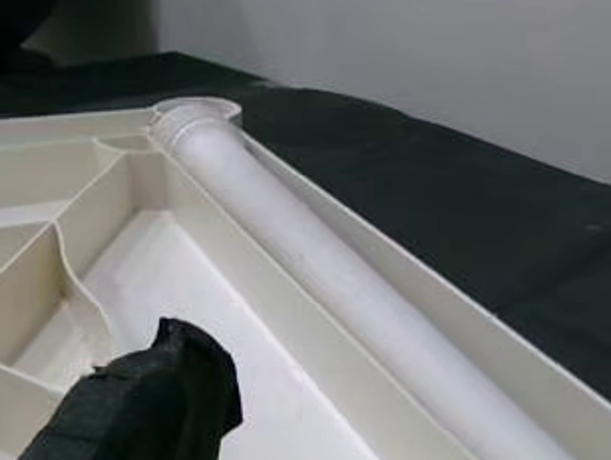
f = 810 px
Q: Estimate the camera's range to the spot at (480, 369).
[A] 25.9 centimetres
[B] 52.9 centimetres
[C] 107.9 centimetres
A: A
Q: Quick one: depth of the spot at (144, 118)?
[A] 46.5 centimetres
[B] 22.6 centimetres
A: A
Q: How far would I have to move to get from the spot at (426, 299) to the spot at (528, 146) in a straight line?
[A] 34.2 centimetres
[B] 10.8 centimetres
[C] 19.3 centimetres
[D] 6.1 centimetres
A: A
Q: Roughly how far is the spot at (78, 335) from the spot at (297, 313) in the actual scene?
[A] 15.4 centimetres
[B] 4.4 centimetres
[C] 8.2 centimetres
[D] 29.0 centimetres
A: C
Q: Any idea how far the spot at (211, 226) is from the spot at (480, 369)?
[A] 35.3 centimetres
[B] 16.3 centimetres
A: B
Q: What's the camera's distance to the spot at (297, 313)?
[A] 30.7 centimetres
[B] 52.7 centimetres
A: A
